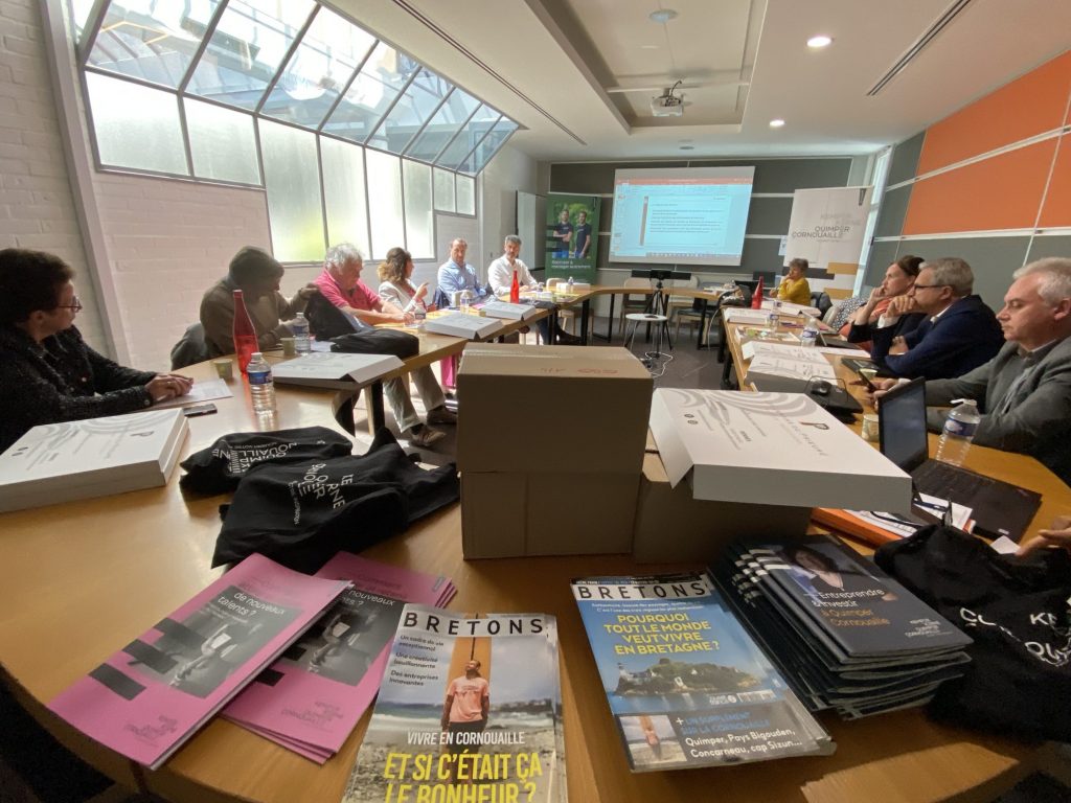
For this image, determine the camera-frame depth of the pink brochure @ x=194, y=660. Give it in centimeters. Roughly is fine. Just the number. 60
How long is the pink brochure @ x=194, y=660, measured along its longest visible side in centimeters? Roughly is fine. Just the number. 31
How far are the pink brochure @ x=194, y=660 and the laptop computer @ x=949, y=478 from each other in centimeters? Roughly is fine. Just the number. 117
